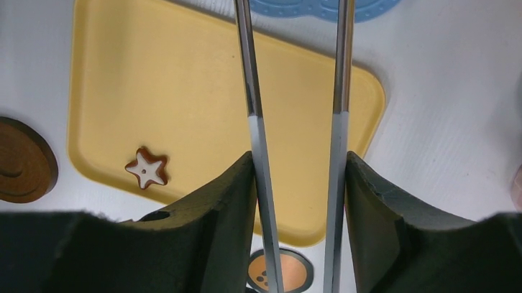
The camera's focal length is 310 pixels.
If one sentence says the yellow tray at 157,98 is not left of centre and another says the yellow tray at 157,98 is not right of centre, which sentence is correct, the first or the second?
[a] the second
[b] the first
[a]
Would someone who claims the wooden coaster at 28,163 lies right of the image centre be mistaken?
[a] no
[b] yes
[b]
